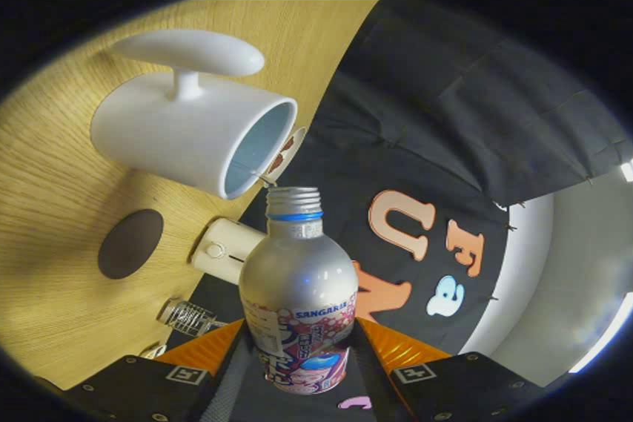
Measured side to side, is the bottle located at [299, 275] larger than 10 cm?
no
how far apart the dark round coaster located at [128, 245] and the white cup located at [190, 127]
17.7 cm
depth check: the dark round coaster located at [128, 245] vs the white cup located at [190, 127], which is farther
the dark round coaster
